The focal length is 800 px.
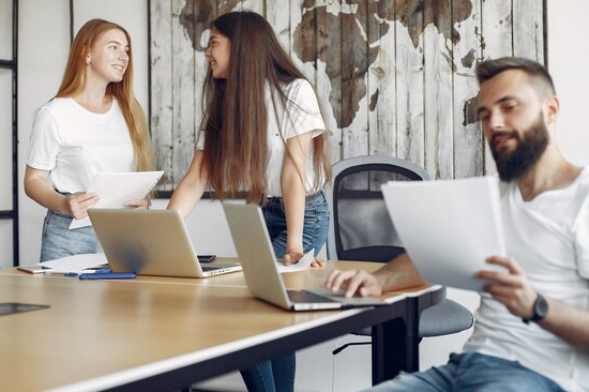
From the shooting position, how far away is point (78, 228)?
2729 mm

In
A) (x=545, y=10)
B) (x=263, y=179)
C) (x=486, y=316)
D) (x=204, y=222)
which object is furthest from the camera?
(x=204, y=222)

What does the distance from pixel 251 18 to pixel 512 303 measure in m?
1.57

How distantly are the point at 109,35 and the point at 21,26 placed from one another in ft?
5.70

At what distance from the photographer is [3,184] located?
4.37m

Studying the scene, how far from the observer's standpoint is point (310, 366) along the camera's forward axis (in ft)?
11.8

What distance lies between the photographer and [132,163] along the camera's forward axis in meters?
2.88

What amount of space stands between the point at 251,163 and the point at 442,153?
110 centimetres

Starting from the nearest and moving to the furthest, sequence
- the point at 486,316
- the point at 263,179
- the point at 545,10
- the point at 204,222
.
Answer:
the point at 486,316 < the point at 263,179 < the point at 545,10 < the point at 204,222

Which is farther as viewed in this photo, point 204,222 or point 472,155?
point 204,222

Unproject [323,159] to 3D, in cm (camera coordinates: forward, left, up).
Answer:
(261, -10, 12)

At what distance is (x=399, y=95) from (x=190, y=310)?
201cm

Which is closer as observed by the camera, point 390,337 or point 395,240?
point 390,337

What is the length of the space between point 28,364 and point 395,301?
2.53ft

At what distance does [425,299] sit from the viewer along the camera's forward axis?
1.74 meters

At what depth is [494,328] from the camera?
1.54 metres

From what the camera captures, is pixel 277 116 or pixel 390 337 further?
pixel 277 116

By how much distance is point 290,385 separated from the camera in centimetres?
249

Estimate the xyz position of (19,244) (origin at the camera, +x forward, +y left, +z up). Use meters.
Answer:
(4.34, 1.49, -0.26)

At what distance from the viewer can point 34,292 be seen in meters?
1.82

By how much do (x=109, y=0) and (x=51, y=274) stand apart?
89.4 inches

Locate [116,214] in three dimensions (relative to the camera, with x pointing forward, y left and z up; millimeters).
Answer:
(2012, 448, -47)

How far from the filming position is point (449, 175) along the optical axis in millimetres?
3242
